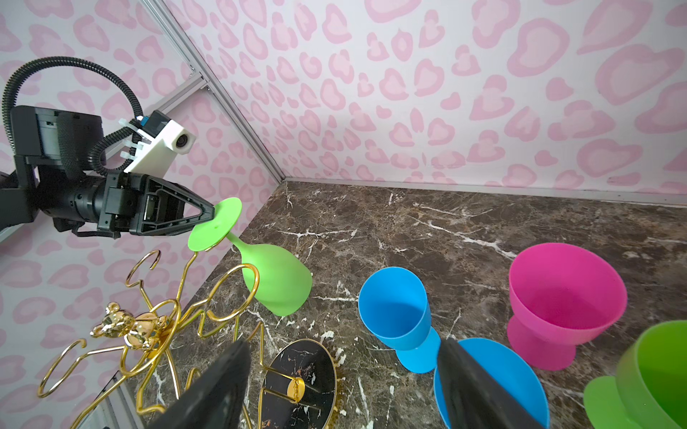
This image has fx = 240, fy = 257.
I want to know the distance between the gripper fingertips and the blue bowl @ (499,361). Give it in inches.
=> I estimate 8.2 in.
Current distance from fingertips to the pink cup? Give it in inches.
=> Roughly 12.2 in.
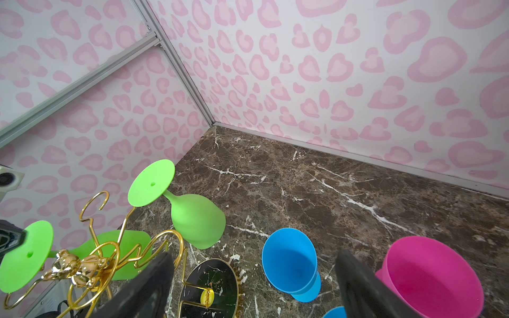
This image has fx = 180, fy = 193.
I want to know the distance between the gripper fingertips and the pink cup. Give it in inches.
=> I estimate 12.3 in.
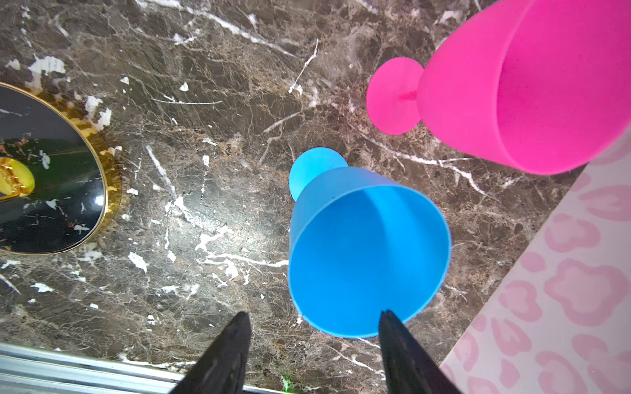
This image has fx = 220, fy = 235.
I want to know the distance between the gripper fingertips and the pink cup. Give it in inches.
=> I estimate 7.0 in.
